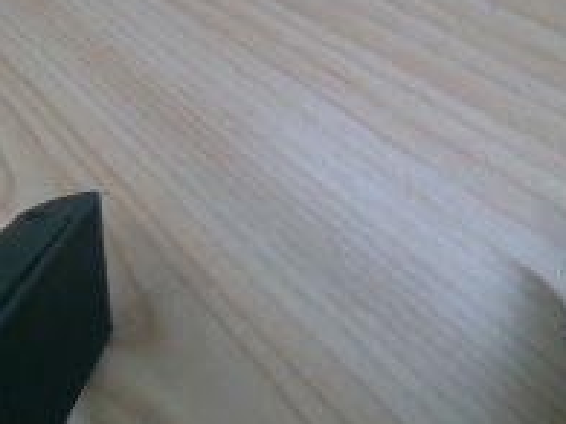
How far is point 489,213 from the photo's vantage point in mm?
109

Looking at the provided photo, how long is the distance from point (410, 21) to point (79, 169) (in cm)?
7.3

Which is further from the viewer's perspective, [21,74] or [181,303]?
[21,74]

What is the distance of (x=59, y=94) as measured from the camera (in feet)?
0.399

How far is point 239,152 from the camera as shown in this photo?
0.115m

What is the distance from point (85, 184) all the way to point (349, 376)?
56 millimetres

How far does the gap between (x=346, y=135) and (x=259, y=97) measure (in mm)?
19

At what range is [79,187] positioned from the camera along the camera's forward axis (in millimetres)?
112

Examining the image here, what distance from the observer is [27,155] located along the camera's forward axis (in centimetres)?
11.5

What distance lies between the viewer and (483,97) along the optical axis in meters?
0.120

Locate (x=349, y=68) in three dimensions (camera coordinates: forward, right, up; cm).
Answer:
(12.5, 1.3, 2.9)

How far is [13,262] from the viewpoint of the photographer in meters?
0.068

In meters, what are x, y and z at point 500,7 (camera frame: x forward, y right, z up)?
(0.133, 0.047, 0.044)

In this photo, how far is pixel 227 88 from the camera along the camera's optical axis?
0.401 feet

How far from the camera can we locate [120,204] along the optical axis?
110 millimetres

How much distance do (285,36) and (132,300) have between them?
0.062 meters

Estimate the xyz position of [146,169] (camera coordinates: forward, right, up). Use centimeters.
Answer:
(11.3, -2.5, 0.8)

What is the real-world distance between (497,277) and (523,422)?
22 millimetres

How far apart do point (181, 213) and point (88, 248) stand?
1.21 inches

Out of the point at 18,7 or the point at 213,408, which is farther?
the point at 18,7
